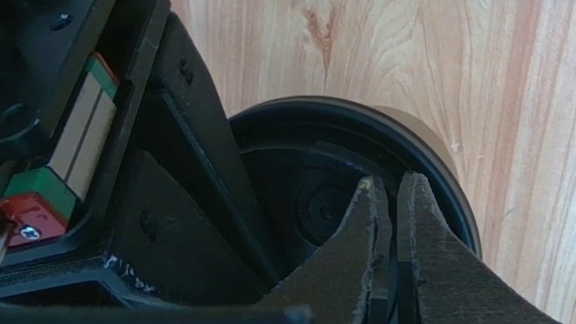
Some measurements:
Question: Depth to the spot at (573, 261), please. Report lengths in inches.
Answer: 9.5 inches

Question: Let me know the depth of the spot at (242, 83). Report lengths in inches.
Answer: 10.6 inches

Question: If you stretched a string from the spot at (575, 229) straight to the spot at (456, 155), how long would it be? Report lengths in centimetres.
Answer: 5.4 centimetres

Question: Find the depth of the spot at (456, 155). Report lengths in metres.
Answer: 0.246 metres

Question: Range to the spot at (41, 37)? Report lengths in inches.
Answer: 4.0 inches

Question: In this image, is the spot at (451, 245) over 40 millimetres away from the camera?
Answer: yep

